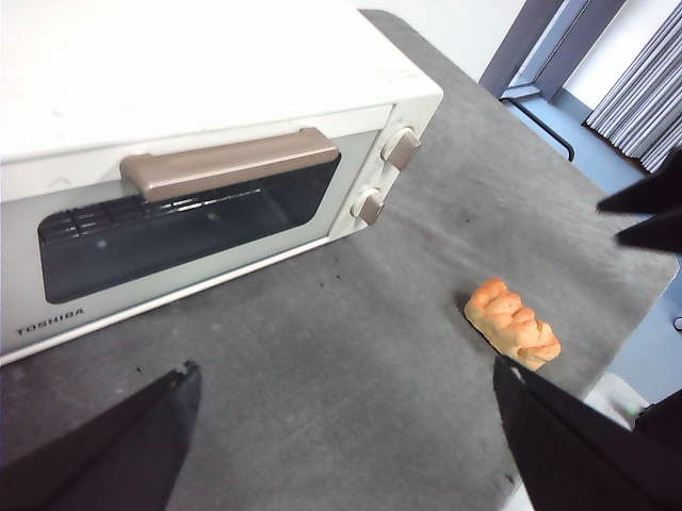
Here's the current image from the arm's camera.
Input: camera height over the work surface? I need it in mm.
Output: 376
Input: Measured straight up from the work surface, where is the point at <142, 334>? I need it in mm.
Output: 0
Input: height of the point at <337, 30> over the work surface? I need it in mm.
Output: 209
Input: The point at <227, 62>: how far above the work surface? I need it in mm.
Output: 208
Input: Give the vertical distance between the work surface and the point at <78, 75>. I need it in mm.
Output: 207
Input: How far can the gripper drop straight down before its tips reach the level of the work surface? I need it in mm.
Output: 273
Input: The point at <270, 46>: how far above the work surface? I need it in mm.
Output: 209
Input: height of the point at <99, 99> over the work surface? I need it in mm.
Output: 207
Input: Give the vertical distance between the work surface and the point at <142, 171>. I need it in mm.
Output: 194
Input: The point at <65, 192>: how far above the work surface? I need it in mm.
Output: 174
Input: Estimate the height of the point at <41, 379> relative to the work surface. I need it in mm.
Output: 0
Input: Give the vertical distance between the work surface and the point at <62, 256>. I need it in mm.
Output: 117
